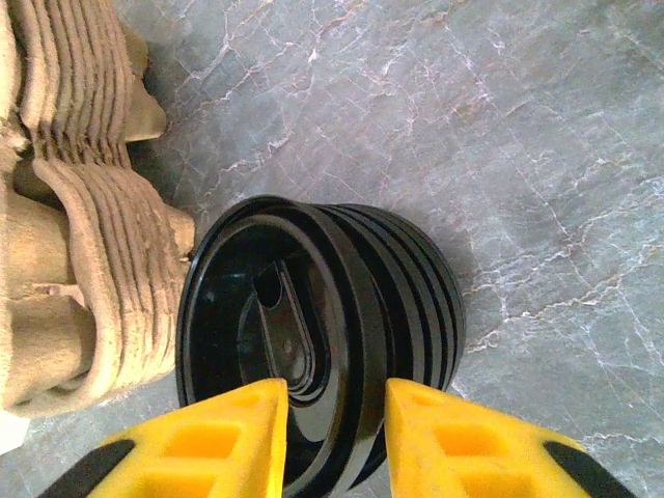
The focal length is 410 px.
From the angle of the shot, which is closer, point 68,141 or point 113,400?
point 68,141

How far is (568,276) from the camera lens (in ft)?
0.49

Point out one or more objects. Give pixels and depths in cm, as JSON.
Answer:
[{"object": "cup carriers", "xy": [73, 209], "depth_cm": 14.9}, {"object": "tabletop", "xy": [520, 155], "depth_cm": 15.4}]

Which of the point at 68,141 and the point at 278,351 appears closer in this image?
the point at 278,351

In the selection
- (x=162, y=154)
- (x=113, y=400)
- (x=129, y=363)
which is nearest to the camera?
(x=129, y=363)

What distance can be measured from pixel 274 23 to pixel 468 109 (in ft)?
0.35

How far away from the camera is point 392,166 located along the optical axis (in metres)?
0.18

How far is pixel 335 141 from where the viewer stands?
18.8 centimetres

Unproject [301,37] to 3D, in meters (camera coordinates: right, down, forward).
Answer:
(-0.017, -0.100, 0.193)

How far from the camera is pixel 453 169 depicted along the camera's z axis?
0.17 metres

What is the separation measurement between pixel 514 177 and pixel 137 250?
5.96 inches

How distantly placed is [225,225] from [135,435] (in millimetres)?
83

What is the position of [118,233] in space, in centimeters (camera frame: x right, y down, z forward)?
(-8.6, -0.5, 15.9)

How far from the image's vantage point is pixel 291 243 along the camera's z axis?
0.14 meters

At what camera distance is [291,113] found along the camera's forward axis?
0.650 ft

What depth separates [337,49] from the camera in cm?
18.5

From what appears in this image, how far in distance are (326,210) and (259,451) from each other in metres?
0.08

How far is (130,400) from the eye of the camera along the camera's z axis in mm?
264
